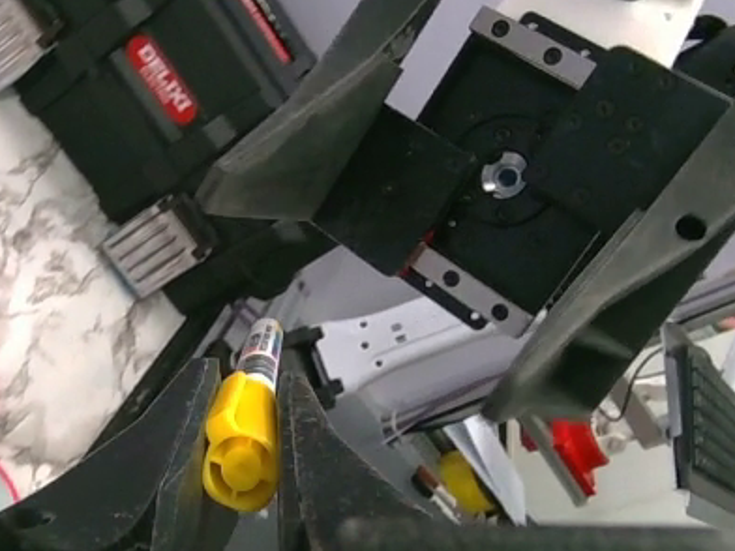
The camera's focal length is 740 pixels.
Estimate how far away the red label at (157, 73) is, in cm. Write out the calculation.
Actual span ~ 8.2 cm
Edge pixels: (132, 38), (191, 120)
Apparent span = sqrt((191 - 132)**2 + (120 - 38)**2) = 101 px
Distance = focal length * actual span / apparent span = 740 * 8.2 / 101 = 60.1 cm
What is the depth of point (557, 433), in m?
1.526
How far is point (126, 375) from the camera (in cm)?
63.7
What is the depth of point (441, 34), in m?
0.734
